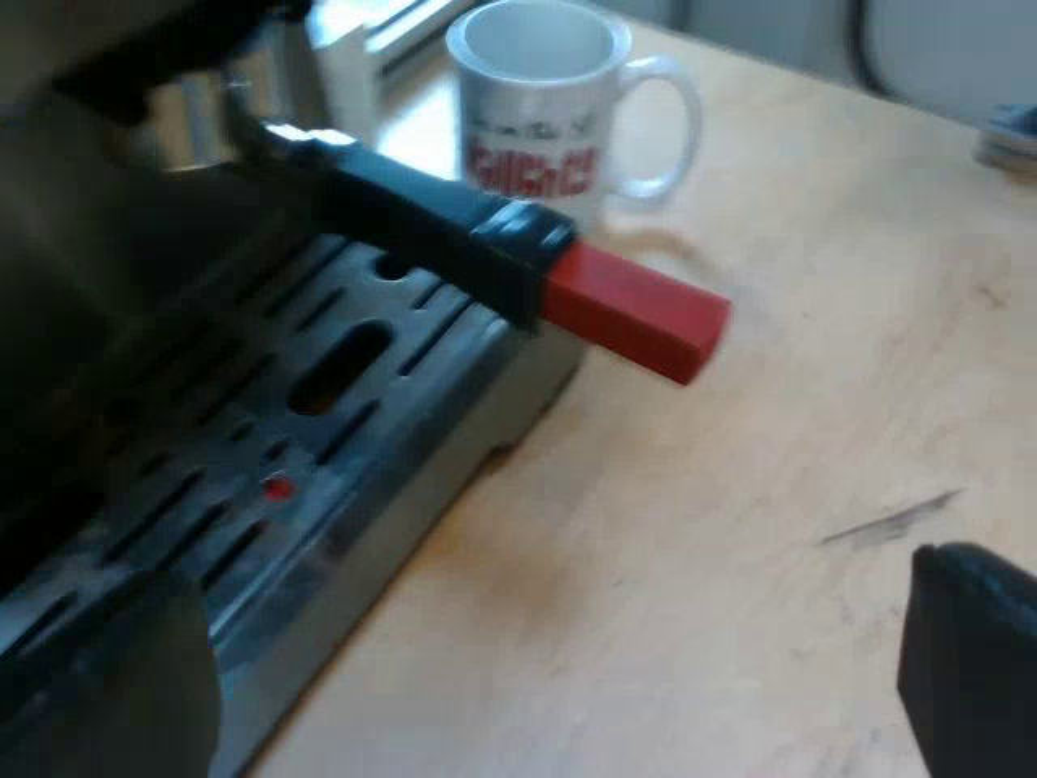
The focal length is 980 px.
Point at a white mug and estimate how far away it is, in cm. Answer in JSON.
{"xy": [535, 98], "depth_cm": 43.5}
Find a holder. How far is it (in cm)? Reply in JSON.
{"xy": [422, 219], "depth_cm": 26.0}
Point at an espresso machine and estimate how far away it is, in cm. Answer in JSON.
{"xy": [98, 276], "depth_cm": 34.9}
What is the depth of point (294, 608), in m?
0.300
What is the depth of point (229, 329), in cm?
37.4
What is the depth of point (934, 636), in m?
0.113
